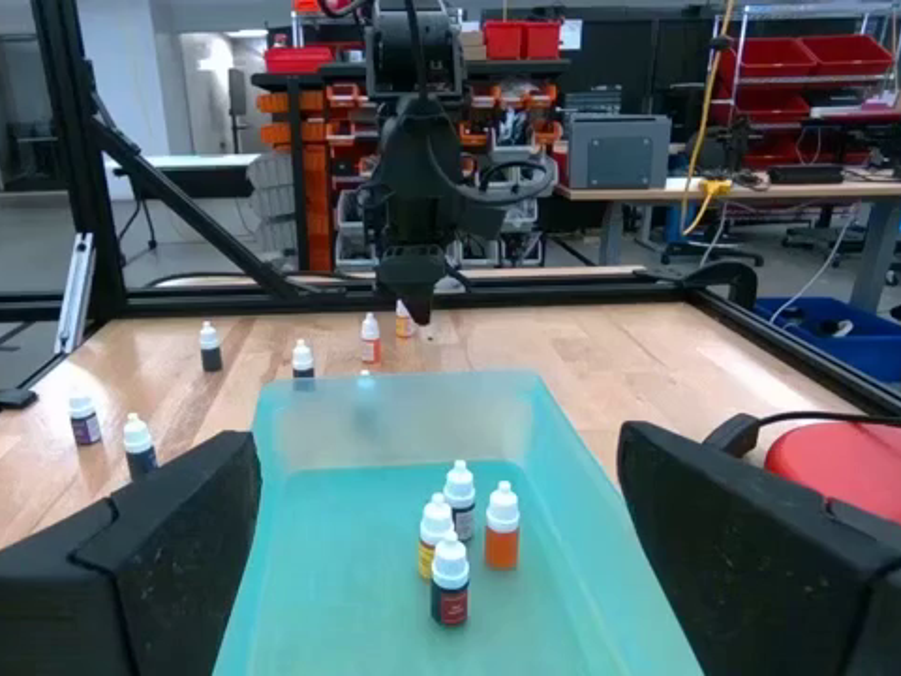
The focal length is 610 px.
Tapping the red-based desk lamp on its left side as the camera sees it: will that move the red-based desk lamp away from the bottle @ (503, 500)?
Yes.
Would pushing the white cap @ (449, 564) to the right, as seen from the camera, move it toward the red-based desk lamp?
Yes.
